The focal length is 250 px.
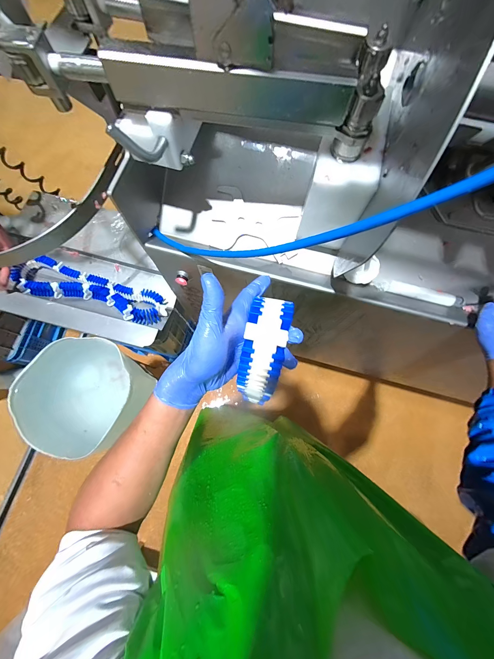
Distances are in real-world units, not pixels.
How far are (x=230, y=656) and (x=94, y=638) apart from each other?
98 mm

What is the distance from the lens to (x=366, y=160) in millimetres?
395

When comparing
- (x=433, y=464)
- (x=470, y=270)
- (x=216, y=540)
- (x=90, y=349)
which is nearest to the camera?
(x=216, y=540)

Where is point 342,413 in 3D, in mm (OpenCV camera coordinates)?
(539, 473, 1435)

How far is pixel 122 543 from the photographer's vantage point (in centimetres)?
25.1

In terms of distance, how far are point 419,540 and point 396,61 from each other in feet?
2.429

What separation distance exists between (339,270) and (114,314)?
73.3 centimetres

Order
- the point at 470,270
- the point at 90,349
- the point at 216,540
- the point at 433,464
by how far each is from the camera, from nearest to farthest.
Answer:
the point at 216,540
the point at 470,270
the point at 90,349
the point at 433,464

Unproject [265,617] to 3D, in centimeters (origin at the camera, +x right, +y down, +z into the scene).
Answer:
(1.2, 18.6, 16.4)

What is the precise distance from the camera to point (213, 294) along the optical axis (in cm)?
22.6

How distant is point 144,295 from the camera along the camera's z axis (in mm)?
897

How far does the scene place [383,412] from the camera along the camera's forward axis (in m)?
1.442

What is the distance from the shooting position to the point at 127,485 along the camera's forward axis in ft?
0.887

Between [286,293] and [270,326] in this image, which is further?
[286,293]

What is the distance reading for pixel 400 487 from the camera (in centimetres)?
136.3

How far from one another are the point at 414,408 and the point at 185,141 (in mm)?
1559

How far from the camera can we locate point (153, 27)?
381mm

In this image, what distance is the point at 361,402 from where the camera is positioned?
1.457 metres

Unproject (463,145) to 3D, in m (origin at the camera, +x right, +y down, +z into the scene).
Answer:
(0.349, -0.297, 0.409)

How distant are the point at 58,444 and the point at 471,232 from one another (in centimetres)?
112.7

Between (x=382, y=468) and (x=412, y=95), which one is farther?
(x=382, y=468)

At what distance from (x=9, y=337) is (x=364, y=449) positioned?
6.300 feet

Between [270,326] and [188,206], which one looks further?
[188,206]
